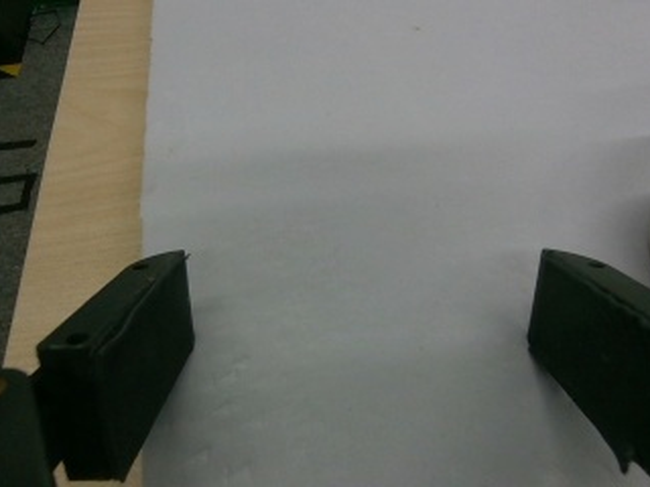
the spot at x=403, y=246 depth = 0.100 meters
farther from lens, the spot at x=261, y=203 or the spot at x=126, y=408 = the spot at x=261, y=203
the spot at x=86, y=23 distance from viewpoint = 0.193 meters
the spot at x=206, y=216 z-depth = 0.106 meters
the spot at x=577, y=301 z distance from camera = 0.076 meters
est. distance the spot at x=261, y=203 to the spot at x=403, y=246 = 0.036 meters
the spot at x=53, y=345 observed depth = 0.061 meters
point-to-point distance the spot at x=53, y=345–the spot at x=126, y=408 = 0.015 meters
